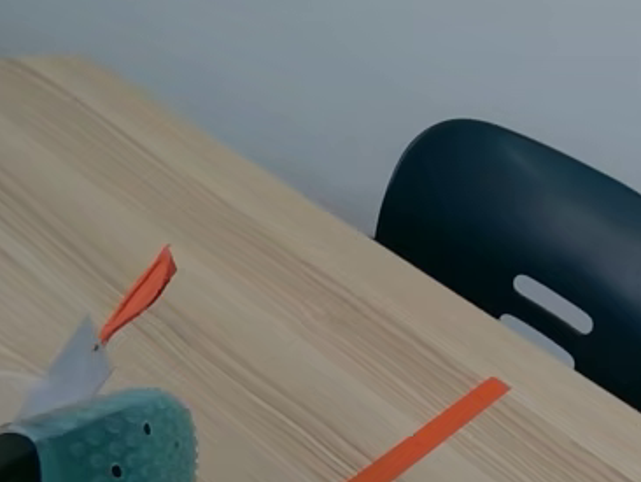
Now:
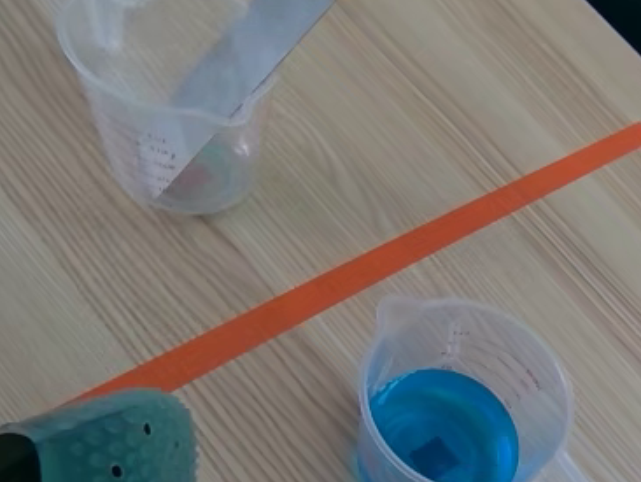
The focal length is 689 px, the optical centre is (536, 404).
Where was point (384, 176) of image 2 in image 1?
out of view
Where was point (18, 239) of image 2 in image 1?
out of view
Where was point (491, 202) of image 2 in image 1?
out of view
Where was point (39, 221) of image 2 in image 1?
out of view
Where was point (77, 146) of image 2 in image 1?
out of view
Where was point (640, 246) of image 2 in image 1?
out of view
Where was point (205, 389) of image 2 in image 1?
out of view
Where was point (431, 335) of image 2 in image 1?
out of view
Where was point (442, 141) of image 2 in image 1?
[285, 445]
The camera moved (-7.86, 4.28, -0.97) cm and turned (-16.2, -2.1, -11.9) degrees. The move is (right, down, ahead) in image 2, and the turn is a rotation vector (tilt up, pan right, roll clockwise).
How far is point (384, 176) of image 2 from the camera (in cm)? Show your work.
In image 1: out of view, so can't triangulate
Depth ≈ 43.7 cm
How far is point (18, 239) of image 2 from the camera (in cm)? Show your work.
In image 1: out of view, so can't triangulate
Depth ≈ 33.8 cm
